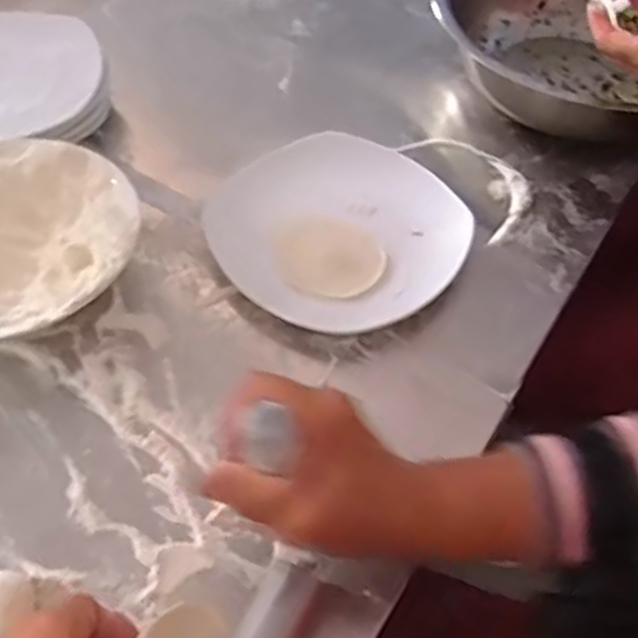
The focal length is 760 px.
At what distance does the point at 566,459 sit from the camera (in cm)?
38.9

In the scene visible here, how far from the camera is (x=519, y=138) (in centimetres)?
67.3

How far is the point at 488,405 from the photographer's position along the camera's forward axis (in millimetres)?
503

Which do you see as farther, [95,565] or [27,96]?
[27,96]

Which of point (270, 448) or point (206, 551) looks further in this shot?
point (206, 551)

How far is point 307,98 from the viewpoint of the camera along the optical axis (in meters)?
0.707

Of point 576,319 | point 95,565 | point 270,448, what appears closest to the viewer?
point 270,448

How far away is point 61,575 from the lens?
1.410ft

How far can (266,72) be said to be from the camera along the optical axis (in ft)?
2.393

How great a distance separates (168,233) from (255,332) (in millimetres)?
111

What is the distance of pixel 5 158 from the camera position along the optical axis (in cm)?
55.1

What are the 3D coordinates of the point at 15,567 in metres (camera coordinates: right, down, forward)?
(-0.162, 0.133, 0.433)

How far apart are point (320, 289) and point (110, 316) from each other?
0.145 meters

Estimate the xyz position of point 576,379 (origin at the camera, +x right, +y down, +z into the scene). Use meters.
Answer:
(0.243, 0.056, 0.707)

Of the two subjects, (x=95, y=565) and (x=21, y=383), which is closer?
(x=95, y=565)

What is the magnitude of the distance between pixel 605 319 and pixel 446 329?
0.238 meters

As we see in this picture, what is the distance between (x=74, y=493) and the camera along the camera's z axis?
1.507 feet

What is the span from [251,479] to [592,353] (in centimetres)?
44.5

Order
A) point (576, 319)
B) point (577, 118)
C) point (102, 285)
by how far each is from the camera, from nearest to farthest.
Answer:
point (102, 285) → point (577, 118) → point (576, 319)

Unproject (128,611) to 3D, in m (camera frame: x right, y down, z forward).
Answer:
(-0.099, 0.153, 0.421)

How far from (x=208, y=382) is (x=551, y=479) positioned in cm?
22.9

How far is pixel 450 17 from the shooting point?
62.8 cm

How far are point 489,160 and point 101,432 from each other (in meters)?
0.387
